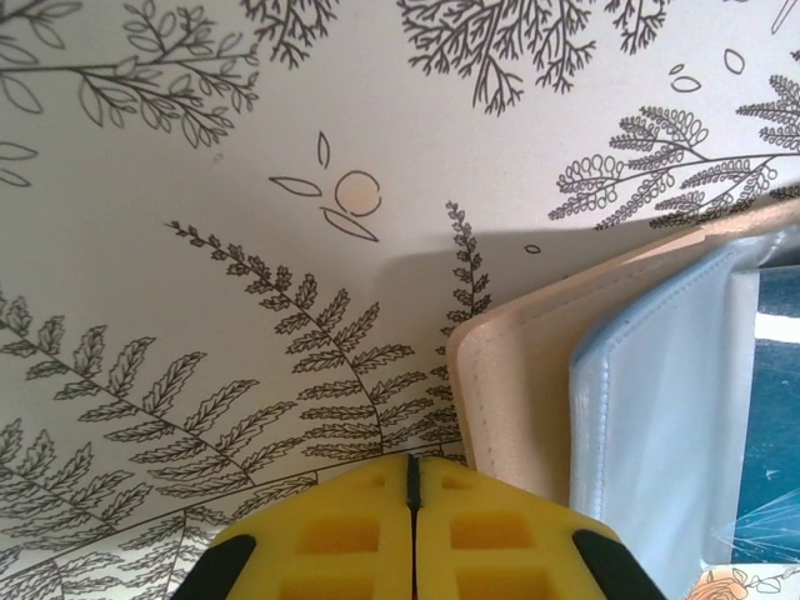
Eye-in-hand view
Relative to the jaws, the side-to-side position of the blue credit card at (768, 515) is 9 cm right.
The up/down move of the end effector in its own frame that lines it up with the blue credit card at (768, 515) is 3 cm down.
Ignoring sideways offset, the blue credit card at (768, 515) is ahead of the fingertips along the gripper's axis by 2 cm.
